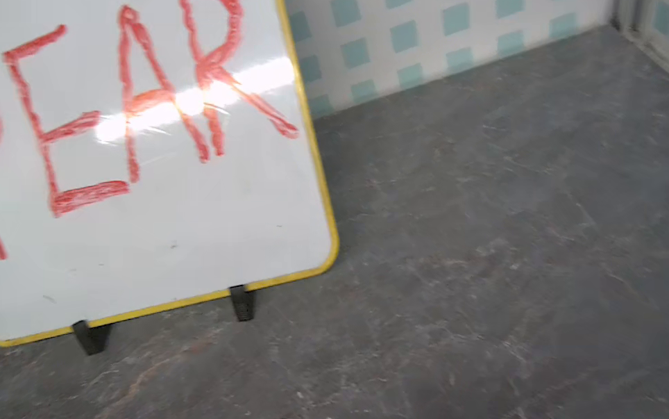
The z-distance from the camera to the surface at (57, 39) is 373 mm.
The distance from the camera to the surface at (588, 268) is 353 mm.
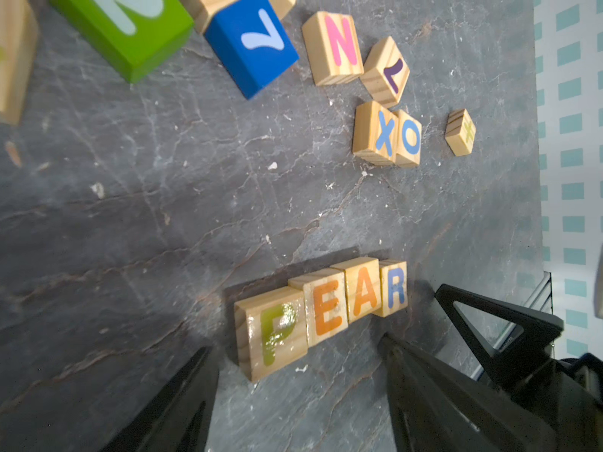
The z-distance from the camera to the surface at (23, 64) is 69 mm.
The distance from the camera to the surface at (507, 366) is 207 mm.
